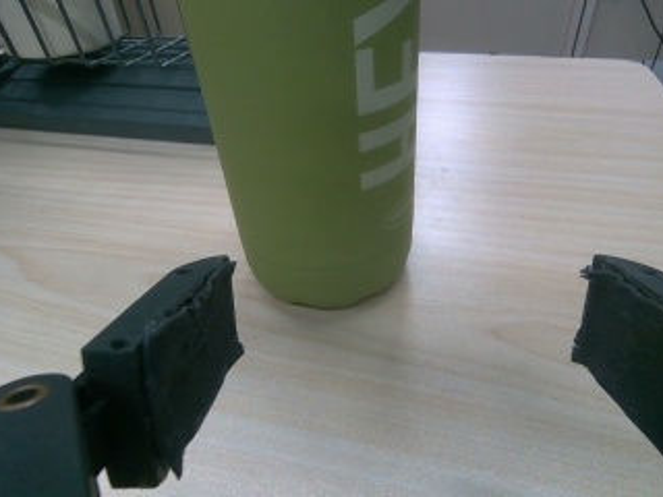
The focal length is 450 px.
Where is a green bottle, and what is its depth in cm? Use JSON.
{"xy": [307, 63], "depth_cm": 11.8}
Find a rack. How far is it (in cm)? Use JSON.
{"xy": [100, 79], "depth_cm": 32.5}
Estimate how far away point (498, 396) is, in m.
0.15
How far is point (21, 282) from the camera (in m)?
0.20
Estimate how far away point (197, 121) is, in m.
0.29
